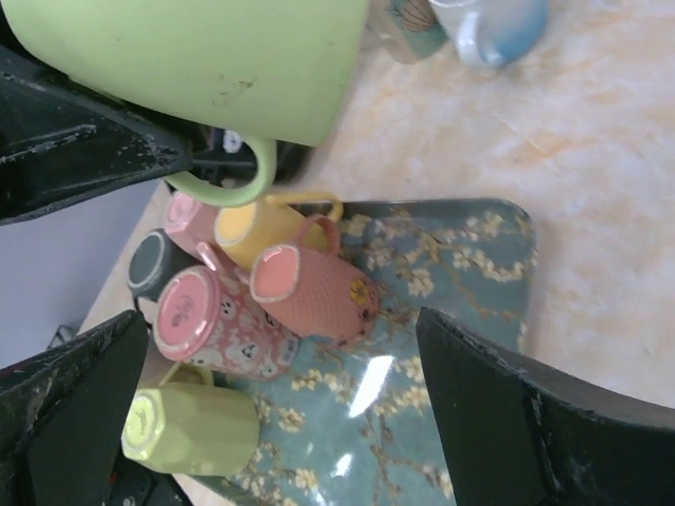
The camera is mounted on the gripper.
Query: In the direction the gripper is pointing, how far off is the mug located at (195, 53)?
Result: roughly 1.7 inches
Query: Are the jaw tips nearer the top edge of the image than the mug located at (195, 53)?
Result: no
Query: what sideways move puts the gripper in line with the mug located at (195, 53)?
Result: 0.9 inches to the left
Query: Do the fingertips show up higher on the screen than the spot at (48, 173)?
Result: no
